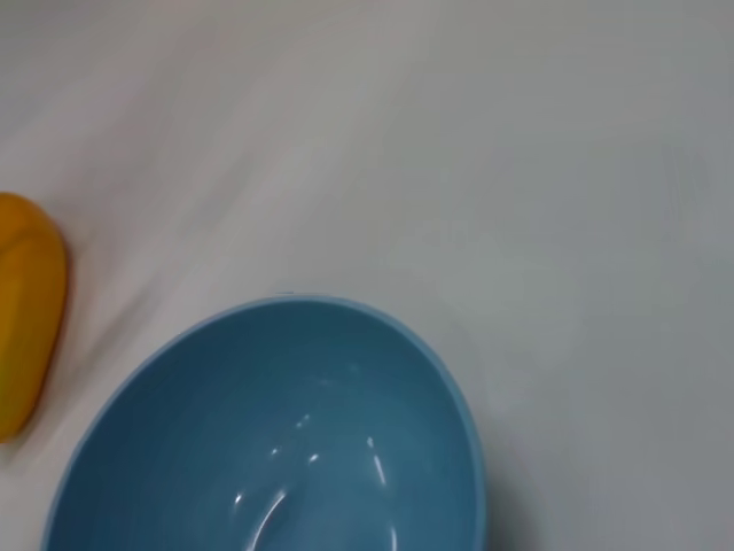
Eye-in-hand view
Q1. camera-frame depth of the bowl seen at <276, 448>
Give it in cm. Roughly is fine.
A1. 28

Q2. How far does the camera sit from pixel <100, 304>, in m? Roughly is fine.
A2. 0.39

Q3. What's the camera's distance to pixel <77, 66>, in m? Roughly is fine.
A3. 0.57

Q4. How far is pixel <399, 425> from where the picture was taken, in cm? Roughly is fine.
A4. 26

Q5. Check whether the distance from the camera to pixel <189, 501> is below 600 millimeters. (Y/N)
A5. Y

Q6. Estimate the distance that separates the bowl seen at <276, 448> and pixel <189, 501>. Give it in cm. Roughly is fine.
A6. 4

